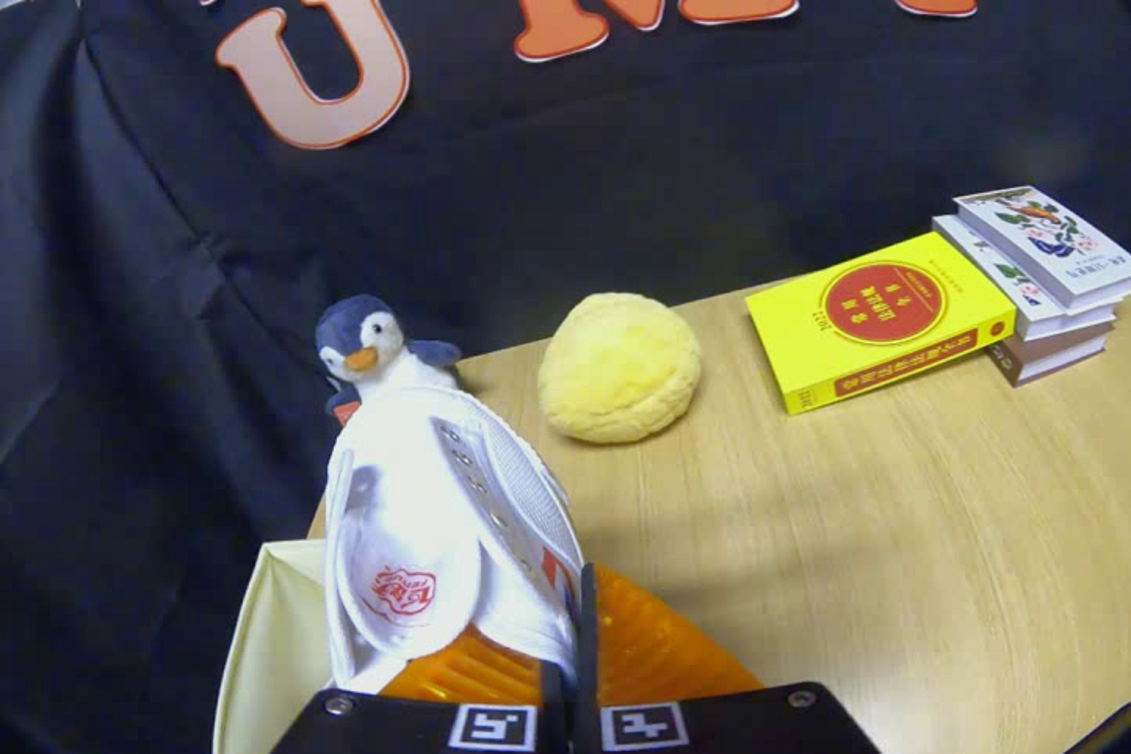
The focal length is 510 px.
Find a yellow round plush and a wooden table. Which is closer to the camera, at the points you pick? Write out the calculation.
Yellow round plush: pixel (622, 367), depth ≈ 45.7 cm
Wooden table: pixel (957, 558), depth ≈ 28.0 cm
Compare the depths: 28.0 < 45.7
Closer: wooden table
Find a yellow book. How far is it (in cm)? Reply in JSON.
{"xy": [879, 319], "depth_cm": 44.2}
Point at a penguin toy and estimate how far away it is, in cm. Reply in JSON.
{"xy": [373, 347], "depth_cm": 51.5}
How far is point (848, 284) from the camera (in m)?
0.496
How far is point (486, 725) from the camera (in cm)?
6.3
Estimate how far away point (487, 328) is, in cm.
83.5
